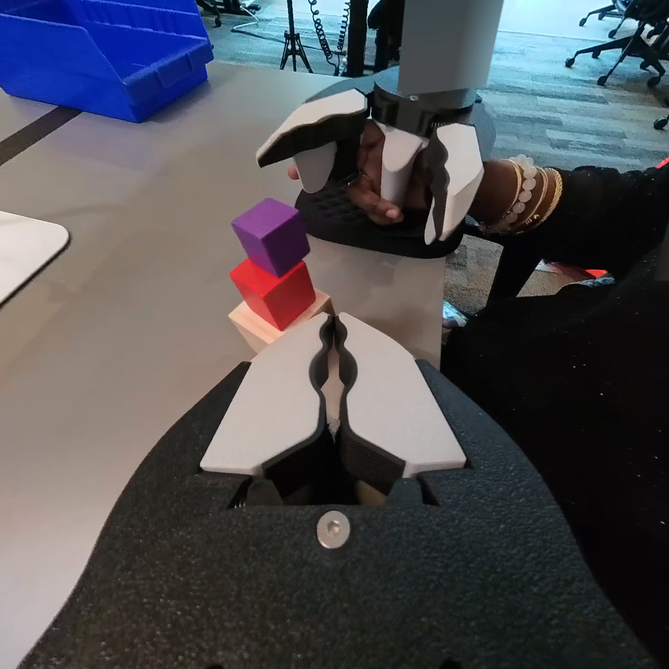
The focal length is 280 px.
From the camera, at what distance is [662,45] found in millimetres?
2453

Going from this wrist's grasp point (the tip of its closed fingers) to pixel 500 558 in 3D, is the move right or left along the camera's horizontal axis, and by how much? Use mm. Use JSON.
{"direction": "right", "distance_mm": 27}

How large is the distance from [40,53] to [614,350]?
72.4 centimetres

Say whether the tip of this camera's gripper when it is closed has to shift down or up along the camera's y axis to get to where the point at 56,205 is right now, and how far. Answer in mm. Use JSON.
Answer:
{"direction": "up", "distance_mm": 139}

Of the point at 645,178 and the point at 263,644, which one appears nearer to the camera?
the point at 263,644

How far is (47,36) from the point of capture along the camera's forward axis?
35.0 centimetres

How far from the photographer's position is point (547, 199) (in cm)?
28.1

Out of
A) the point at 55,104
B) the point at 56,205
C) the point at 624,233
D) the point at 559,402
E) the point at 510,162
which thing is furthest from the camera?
the point at 55,104

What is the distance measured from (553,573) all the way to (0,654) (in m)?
0.254

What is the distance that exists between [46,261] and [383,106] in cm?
33.6

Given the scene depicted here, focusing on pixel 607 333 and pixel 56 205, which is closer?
pixel 607 333

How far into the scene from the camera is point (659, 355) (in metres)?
0.171

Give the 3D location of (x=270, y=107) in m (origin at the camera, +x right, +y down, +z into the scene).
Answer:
(-0.105, -0.371, 0.458)

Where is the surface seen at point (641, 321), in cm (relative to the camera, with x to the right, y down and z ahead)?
(20.4, -0.9, 18.7)

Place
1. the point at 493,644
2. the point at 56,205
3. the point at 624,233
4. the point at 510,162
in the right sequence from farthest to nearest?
the point at 56,205
the point at 624,233
the point at 510,162
the point at 493,644

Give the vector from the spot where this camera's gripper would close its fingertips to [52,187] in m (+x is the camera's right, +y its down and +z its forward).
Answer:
(-0.339, -0.168, 0.193)

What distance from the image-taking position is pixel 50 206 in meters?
0.320

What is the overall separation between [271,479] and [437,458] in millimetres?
39

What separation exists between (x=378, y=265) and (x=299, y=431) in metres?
0.236

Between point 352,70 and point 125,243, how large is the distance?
1.804 m

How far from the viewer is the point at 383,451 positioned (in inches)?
2.64

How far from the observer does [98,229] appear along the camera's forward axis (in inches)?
11.87

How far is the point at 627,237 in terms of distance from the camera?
0.296 meters

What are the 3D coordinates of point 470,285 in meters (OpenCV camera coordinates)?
(0.573, -0.208, 1.186)

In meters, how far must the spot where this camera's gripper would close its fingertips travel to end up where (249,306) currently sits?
0.044

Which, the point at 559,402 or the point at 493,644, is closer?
the point at 493,644

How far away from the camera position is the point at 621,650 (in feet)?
0.131
